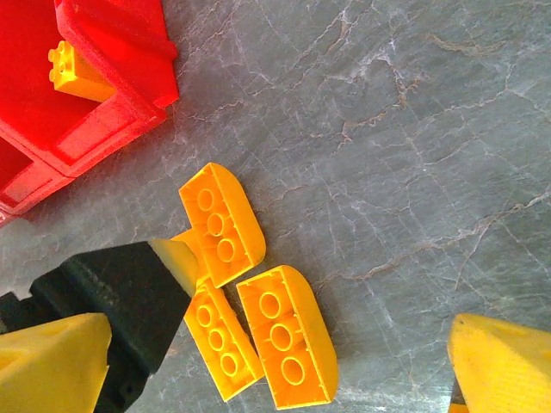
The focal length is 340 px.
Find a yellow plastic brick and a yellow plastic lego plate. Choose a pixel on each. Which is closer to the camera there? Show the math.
Yellow plastic brick: at (297, 354), depth ≈ 16.0 cm
Yellow plastic lego plate: at (232, 361), depth ≈ 19.6 cm
Compare the depths: 16.0 < 19.6
Closer: yellow plastic brick
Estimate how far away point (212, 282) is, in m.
0.205
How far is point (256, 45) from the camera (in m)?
0.201
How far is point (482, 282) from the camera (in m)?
0.134
